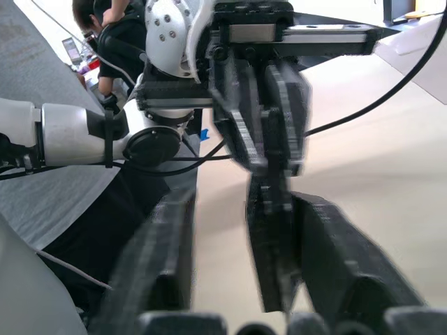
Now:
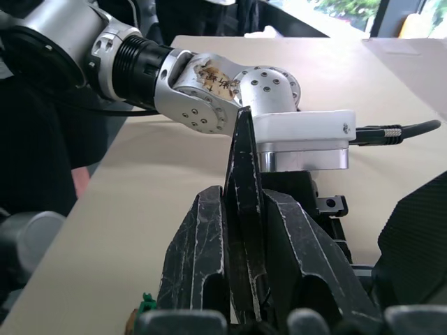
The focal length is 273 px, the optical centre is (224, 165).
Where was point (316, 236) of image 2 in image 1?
on the gripper
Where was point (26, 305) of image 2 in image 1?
out of view
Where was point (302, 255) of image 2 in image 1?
on the gripper
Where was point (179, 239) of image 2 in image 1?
on the gripper
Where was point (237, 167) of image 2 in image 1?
moved
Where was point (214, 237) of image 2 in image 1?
on the gripper
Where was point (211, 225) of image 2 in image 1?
on the gripper
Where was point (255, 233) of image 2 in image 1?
on the gripper
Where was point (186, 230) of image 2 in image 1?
on the gripper
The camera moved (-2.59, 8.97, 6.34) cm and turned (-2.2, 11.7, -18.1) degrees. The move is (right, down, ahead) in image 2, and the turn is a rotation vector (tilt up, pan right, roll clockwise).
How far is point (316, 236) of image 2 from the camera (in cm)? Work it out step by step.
Match in image 1: it moves with the camera, so can't triangulate
Estimated depth ≈ 6.7 cm
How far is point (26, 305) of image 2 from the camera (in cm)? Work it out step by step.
Match in image 1: out of view, so can't triangulate
Estimated depth ≈ 16.7 cm
